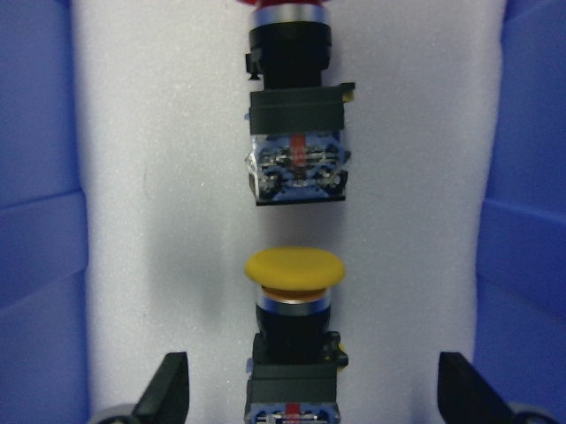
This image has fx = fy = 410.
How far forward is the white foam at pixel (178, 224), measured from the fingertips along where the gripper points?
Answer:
0.020 m.
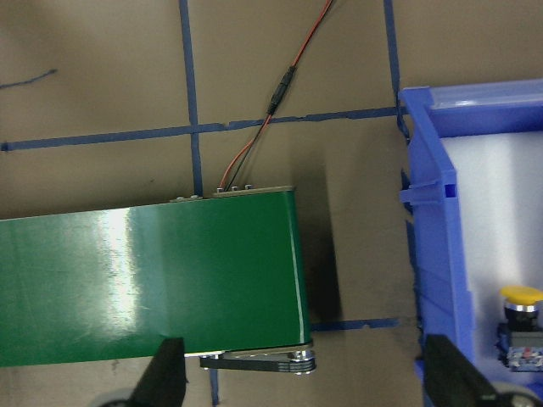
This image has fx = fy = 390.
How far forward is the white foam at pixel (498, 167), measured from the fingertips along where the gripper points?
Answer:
0.258 m.
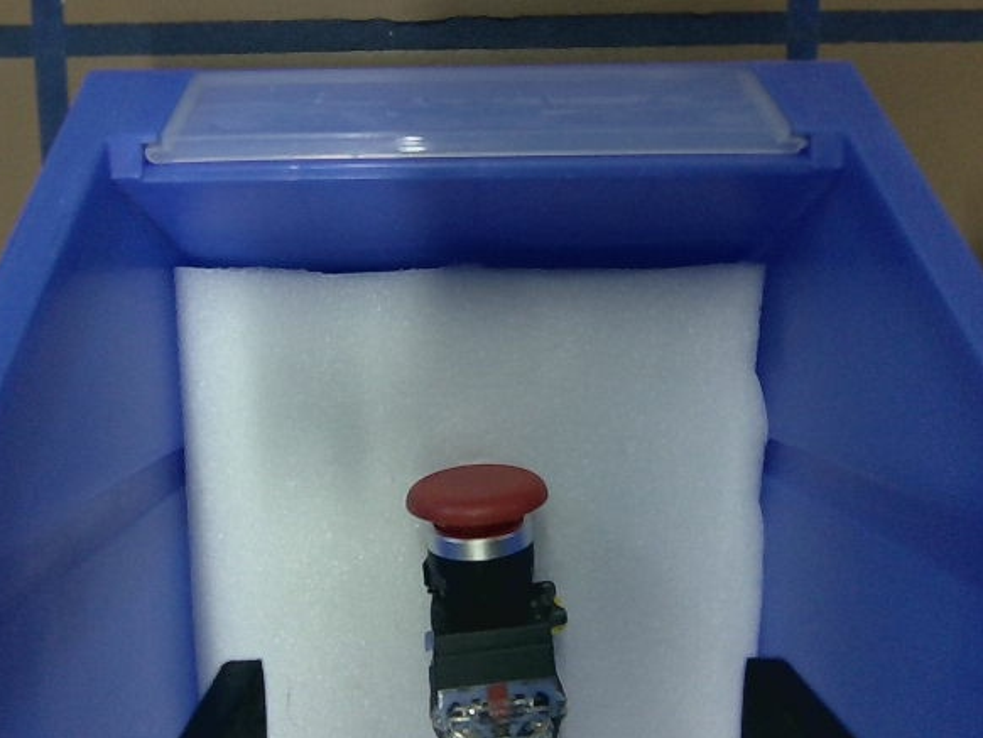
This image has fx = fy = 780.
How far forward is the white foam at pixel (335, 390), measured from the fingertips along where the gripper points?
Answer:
0.074 m.
